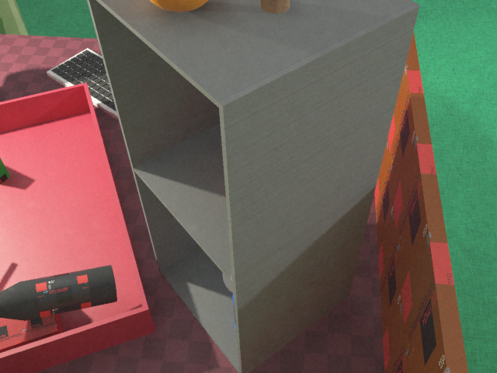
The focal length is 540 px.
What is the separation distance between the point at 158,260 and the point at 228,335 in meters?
0.176

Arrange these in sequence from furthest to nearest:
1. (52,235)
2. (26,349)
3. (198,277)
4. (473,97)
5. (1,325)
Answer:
(473,97), (52,235), (198,277), (1,325), (26,349)

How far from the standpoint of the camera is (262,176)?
51.5 cm

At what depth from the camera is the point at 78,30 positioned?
293.4 cm

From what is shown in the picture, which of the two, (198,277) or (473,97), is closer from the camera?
(198,277)

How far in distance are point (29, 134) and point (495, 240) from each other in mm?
1623

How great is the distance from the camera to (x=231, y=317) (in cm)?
88.8

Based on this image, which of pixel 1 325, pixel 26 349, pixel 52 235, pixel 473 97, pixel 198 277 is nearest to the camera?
pixel 26 349

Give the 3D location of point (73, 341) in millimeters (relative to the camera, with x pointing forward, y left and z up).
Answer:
(813, 265, -235)

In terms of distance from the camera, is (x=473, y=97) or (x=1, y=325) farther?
(x=473, y=97)

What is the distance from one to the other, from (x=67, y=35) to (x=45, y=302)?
241.9 centimetres

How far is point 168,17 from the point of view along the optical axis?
50.5 centimetres

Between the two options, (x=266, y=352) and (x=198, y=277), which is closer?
(x=266, y=352)

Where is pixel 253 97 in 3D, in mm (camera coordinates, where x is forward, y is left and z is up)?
(436, -4, 72)

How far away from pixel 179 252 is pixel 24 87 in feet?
2.179

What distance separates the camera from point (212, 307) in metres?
0.901

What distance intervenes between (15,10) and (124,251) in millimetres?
1845

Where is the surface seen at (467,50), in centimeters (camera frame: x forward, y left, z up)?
(274.8, -112.3, 69.7)

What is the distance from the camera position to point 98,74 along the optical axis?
1.312m

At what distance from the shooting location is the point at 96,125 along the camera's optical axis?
3.618ft

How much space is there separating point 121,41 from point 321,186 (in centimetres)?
28.0

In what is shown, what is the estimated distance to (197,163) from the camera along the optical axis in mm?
750

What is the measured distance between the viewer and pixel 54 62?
4.515 ft
